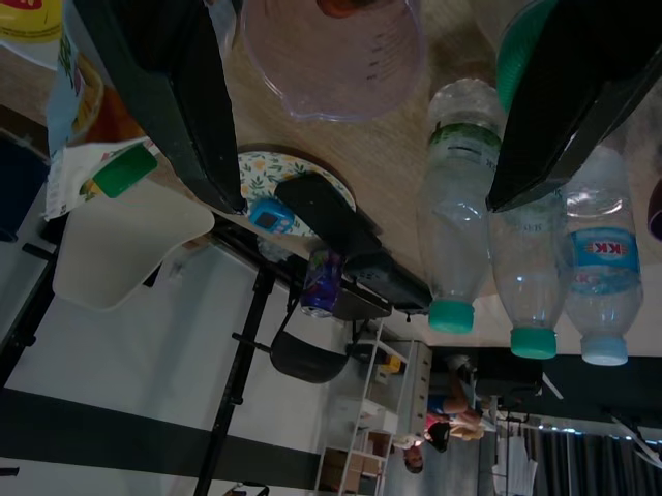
- Looking at this photo, what's the depth of point (198, 17)? No need to be exact. Tell me briefly.
- Looking through the camera, point (198, 17) is about 71 mm away.
- Distance between point (193, 158) and point (497, 181) please
No need to be exact. Tell me briefly.
- Taking depth into account, point (193, 158) and point (497, 181) are 74 mm apart.
- I need the actual distance from point (593, 241) to point (198, 17), not the on-screen one. No need to be exact. Tell me briefly.
- The estimated distance from point (198, 17) to point (593, 241) is 347 mm.
